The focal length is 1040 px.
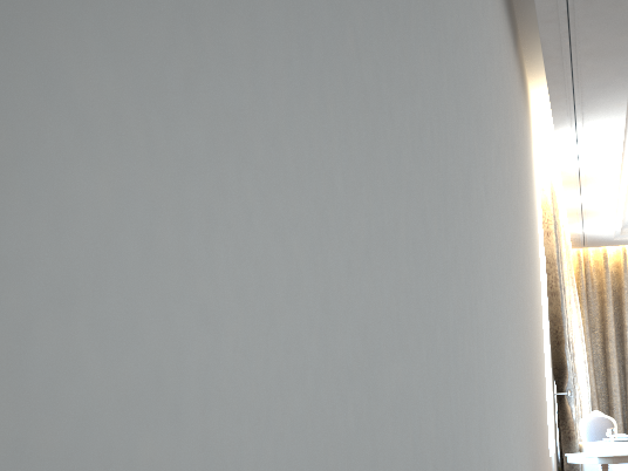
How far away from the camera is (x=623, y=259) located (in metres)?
18.4

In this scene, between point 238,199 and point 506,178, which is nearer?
point 238,199

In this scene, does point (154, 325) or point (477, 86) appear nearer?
point (154, 325)

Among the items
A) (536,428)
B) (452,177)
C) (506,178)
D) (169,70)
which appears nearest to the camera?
(169,70)

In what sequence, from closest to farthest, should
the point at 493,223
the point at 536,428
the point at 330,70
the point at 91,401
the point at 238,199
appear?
the point at 91,401 → the point at 238,199 → the point at 330,70 → the point at 493,223 → the point at 536,428

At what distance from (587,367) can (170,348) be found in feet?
53.9

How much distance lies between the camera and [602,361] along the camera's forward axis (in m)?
18.3

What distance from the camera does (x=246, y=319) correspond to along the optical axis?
150 cm

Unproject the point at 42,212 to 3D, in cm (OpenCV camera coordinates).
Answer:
(-25, -2, 95)

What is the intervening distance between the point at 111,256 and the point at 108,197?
61mm

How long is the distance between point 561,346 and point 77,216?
469 inches

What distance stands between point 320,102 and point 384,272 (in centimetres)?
65

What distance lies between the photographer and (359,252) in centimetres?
228

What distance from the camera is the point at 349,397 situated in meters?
2.10

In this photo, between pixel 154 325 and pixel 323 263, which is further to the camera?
pixel 323 263

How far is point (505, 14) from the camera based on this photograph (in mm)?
7717

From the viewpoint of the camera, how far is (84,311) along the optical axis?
101 cm

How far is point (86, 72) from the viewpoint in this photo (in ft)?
3.47

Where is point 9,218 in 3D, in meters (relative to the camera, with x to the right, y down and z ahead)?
(-0.26, -0.01, 0.89)

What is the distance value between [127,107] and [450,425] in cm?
260

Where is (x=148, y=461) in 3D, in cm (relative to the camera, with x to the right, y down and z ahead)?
(-18, 25, 113)

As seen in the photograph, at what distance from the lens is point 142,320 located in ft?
3.75

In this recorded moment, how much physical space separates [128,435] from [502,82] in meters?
6.17
